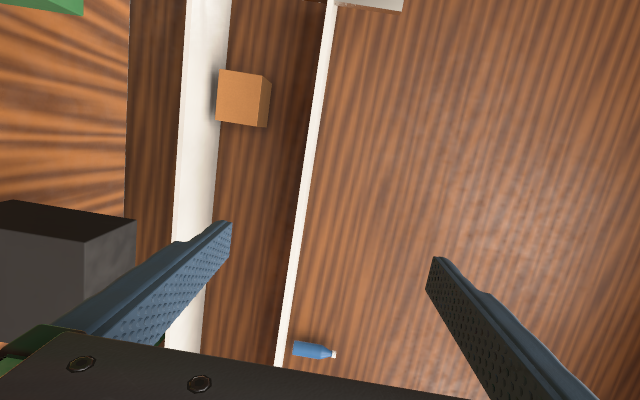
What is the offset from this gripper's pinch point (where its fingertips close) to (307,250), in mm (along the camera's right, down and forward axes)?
(-57, 169, 1087)

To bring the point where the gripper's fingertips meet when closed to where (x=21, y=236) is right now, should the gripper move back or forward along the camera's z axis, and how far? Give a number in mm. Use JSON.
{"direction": "forward", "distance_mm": 231}

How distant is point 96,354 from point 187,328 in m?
1.310

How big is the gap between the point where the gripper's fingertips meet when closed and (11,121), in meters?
0.702

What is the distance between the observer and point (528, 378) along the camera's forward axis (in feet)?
0.338

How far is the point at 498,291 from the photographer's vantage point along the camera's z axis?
129.5cm

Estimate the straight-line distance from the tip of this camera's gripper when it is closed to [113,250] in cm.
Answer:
44.4

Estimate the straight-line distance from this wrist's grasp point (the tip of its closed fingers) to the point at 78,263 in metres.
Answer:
0.418

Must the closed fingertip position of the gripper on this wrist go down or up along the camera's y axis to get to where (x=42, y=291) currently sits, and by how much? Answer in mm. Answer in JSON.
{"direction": "down", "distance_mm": 94}

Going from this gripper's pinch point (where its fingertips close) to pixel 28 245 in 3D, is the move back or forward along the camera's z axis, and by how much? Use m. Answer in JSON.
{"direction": "forward", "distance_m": 0.234}

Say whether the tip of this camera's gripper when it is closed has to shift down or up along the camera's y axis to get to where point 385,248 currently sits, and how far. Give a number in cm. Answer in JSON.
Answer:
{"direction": "down", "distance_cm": 15.8}

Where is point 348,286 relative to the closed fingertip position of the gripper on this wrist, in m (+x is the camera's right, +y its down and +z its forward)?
(0.112, 0.322, 1.112)

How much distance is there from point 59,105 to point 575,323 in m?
1.863

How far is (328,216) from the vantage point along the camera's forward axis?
126.0cm

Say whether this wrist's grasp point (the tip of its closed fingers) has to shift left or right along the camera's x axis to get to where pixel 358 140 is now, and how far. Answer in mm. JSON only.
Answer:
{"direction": "right", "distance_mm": 138}

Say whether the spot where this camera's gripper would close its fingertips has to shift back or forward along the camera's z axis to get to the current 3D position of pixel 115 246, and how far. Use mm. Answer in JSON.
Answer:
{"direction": "forward", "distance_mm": 298}

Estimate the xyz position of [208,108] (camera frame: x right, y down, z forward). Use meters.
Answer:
(-0.373, -0.306, 1.066)

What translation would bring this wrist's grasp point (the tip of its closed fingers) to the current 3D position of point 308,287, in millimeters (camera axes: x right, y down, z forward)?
(-54, 328, 1120)

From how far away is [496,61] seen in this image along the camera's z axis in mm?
1121

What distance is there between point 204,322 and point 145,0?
1.266 metres
